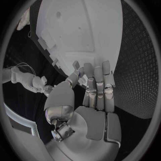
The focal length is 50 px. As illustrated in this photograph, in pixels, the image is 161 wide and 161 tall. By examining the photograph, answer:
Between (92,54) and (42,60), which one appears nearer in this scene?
(92,54)

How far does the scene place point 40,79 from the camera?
27.3 cm

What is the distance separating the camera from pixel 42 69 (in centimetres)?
78.6

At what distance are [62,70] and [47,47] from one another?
0.850 feet

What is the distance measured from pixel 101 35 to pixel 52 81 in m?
1.27

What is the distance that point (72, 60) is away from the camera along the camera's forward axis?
0.15 meters

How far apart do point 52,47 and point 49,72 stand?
1.05 m

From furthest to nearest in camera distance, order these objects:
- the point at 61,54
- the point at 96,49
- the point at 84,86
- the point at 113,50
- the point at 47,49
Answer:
the point at 84,86 > the point at 47,49 > the point at 61,54 > the point at 96,49 > the point at 113,50

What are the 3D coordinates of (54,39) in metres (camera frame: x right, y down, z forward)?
(-0.095, -0.117, 0.118)

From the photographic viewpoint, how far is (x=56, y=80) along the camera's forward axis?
1108 millimetres

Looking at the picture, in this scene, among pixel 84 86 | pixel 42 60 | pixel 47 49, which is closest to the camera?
pixel 47 49

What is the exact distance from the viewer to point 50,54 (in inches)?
9.63

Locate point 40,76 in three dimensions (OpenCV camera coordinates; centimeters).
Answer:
(-93.2, -7.9, 79.2)

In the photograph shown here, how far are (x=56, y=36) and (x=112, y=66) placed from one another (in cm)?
17.0

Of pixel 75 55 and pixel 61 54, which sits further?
pixel 61 54

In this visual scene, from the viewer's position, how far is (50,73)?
969 millimetres

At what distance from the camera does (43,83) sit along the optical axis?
289 millimetres

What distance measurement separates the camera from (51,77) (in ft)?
3.34

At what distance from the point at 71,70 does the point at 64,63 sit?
0.05m

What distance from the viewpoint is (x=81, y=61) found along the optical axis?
0.414 feet

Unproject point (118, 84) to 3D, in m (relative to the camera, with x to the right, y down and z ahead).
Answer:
(0.120, 0.011, 0.117)

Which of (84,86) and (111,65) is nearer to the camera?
(111,65)

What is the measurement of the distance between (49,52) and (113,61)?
0.35m
